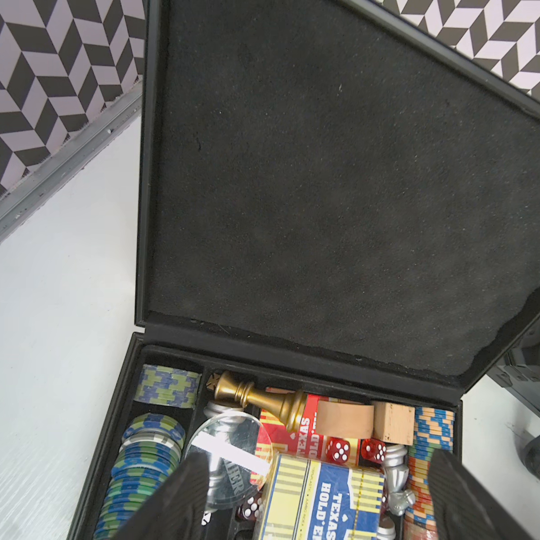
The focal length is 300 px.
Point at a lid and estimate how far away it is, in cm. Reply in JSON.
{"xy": [359, 186], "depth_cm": 18.4}
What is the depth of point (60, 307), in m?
0.27
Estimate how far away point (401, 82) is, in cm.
15.1
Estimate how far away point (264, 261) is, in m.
0.21
